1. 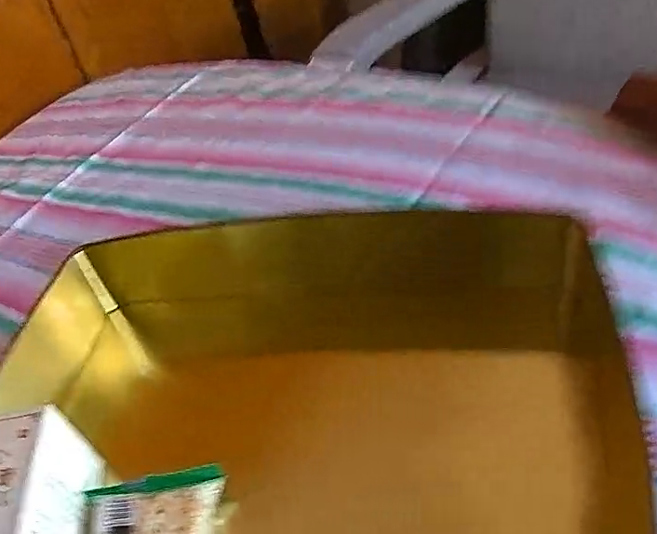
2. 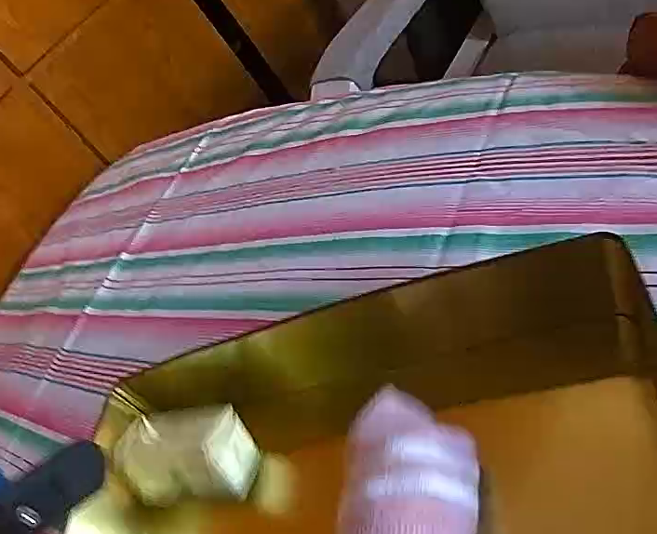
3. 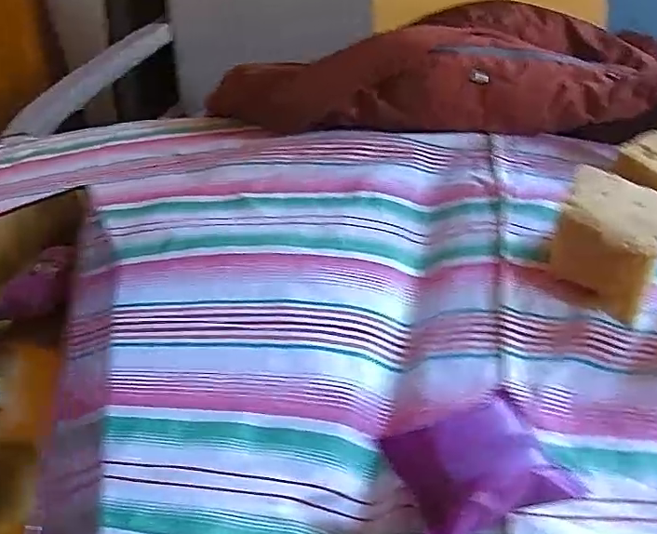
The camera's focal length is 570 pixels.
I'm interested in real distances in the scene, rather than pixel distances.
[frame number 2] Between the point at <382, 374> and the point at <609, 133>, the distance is 21 cm.
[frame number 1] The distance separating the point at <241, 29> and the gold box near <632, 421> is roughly 116 cm.
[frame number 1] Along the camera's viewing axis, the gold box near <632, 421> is 17 cm out.
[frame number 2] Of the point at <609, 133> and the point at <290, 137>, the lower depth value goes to the point at <609, 133>.
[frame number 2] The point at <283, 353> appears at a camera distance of 28 cm.
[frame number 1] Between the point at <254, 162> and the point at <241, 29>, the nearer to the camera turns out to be the point at <254, 162>.
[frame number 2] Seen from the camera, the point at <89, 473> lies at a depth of 16 cm.
